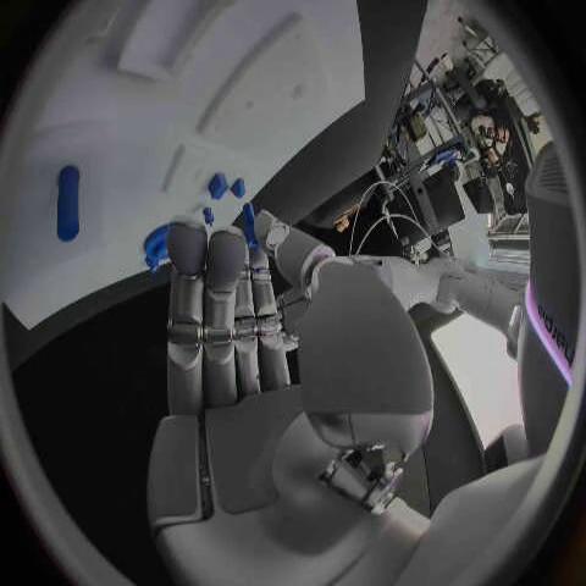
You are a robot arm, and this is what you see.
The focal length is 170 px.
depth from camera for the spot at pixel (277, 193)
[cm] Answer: 33.9
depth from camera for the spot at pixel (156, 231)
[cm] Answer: 17.1
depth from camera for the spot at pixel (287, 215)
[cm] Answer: 52.5
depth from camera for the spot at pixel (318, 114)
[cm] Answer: 15.9
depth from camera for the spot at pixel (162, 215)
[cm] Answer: 16.0
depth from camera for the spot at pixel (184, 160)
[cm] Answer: 12.0
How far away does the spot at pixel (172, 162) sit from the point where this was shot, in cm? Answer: 11.2
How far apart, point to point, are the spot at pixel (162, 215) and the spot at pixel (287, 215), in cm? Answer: 41.6
